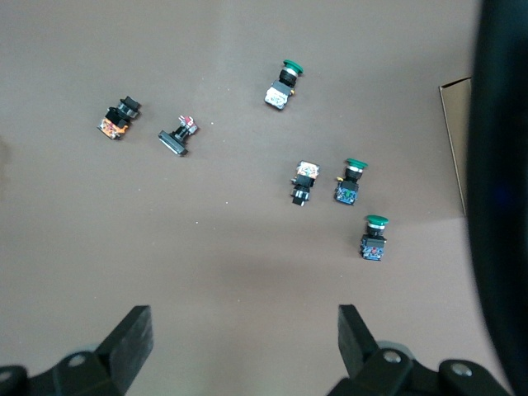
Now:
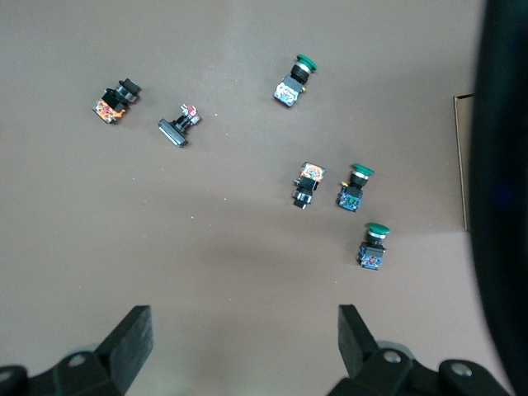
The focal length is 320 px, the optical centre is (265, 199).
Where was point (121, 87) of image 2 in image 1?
[122, 105]
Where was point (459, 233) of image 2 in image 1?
[459, 219]
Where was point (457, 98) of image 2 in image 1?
[442, 87]
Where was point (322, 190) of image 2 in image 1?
[319, 186]
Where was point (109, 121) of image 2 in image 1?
[113, 137]
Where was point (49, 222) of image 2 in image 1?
[63, 236]
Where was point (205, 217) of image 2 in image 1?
[208, 221]
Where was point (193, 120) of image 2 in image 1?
[191, 130]
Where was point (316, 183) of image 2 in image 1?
[312, 180]
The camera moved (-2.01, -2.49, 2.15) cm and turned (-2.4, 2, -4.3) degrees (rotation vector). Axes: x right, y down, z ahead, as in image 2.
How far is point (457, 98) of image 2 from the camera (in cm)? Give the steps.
In image 1: (442, 87)
Lens distortion: small
With the camera's turn undone = (442, 87) rotated by (2.4, -2, 4.3) degrees = (438, 87)
Parallax in x = 438 - 457 = -19 px
Pixels from centre = 438 - 265 = 173 px
Depth = (focal length * move right - pixels from centre * move ahead) / parallax = (320 * (-2.01) - 173 * 2.15) / (-19) = (-643.2 - 371.95) / (-19) = -1015.15 / (-19) = 53.4 cm
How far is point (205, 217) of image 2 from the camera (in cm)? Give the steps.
In image 1: (208, 221)
Lens distortion: small
With the camera's turn undone = (208, 221) rotated by (2.4, -2, 4.3) degrees = (196, 203)
Parallax in y = 203 - 217 = -14 px
Pixels from centre = 203 - 199 = 4 px
Depth = (focal length * move down - pixels from centre * move ahead) / parallax = (320 * (-2.49) - 4 * 2.15) / (-14) = (-796.8 - 8.6) / (-14) = -805.4 / (-14) = 57.5 cm
